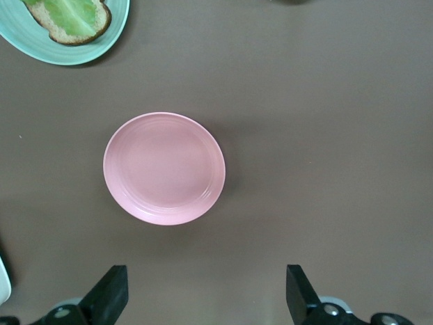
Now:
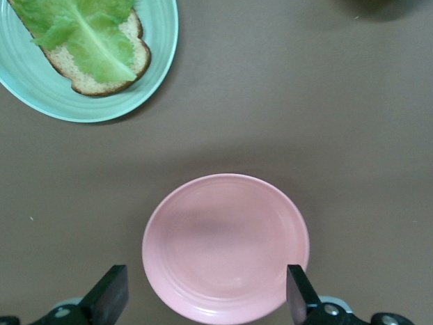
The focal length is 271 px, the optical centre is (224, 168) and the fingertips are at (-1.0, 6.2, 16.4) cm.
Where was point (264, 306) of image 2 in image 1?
[193, 213]
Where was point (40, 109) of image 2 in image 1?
[24, 51]
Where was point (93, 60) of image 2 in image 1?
[64, 17]
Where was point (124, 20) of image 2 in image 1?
out of view
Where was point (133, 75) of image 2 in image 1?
[93, 32]
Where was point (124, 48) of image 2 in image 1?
[89, 9]
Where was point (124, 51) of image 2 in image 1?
[88, 11]
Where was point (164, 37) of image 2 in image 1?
[121, 2]
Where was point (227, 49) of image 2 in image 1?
[170, 16]
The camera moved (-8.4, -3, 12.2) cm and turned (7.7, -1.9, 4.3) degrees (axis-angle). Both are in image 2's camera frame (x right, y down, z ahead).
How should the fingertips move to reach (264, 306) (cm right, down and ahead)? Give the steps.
Same point in image 1: (193, 213)
Lens distortion: small
Without the rotation = (193, 213) rotated by (-7.7, 1.9, -4.3) degrees = (206, 253)
Shift in x = 206 - 264 = -58 px
Pixels from centre = 206 - 224 = -18 px
Depth = (focal length * move right - pixels from centre * move ahead) / shift = (271 * (-8.4) - (-18) * 12.2) / (-58) = (-2276.4 - (-219.6)) / (-58) = -2056.8 / (-58) = 35.5 cm
Right of the camera ≈ 5.3 cm
Down from the camera ≈ 18.3 cm
Offset = (right, down, depth) - fingertips = (5.3, 18.3, 35.5) - (-1.0, 6.2, 16.4) = (6.3, 12.1, 19.1) cm
Between the fingers? no
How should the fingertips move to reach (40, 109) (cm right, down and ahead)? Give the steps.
Same point in image 1: (24, 51)
Lens distortion: small
Without the rotation = (24, 51) rotated by (-7.7, 1.9, -4.3) degrees = (39, 108)
Shift in x = 39 - 40 = -1 px, too small to triangulate
Depth by eye ≈ 27.9 cm
Right of the camera ≈ -19.3 cm
Down from the camera ≈ -6.2 cm
Offset = (right, down, depth) - fingertips = (-19.3, -6.2, 27.9) - (-1.0, 6.2, 16.4) = (-18.3, -12.4, 11.5) cm
Between the fingers? no
